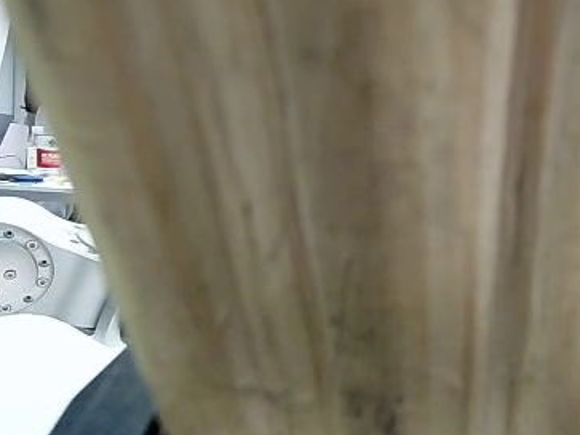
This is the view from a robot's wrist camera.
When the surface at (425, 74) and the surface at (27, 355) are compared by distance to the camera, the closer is the surface at (425, 74).
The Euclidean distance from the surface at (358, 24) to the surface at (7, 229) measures 31.9 centimeters.
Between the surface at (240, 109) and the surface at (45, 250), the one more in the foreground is the surface at (240, 109).
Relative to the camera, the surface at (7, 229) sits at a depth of 31.4 centimeters.
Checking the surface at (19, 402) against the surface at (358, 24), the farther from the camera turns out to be the surface at (19, 402).
